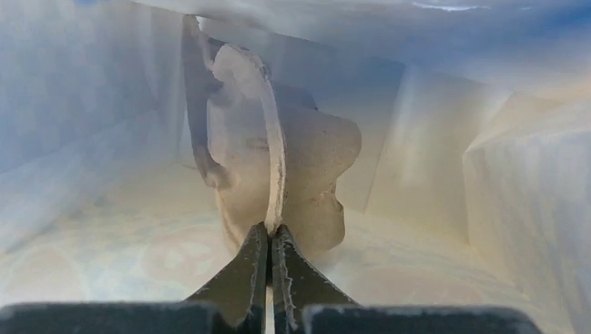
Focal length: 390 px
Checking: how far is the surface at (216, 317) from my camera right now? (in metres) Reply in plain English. The distance between the lens and the surface at (216, 317) is 0.035 metres.
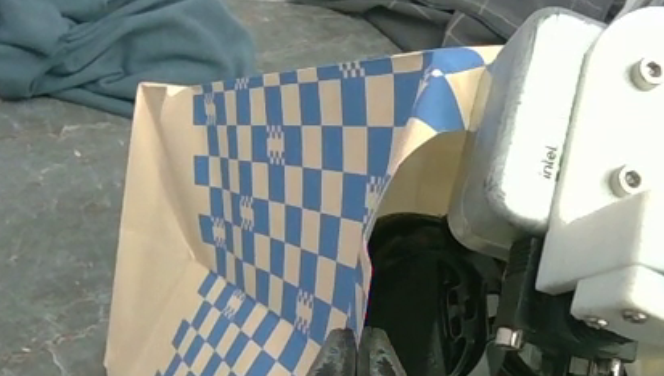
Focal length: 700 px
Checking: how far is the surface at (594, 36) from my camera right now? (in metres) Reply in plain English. The distance between the lens and the surface at (594, 36) is 0.116 metres.
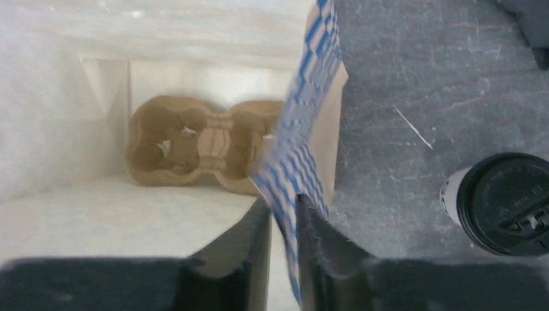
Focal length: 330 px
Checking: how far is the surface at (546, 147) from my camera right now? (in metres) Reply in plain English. The distance between the lens and the surface at (546, 147) is 0.359 metres.
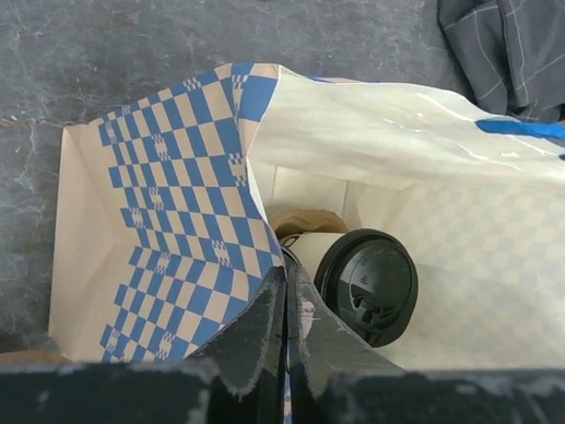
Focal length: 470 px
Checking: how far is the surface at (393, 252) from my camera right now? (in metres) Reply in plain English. The distance between the lens and the surface at (393, 252) is 0.346 metres.
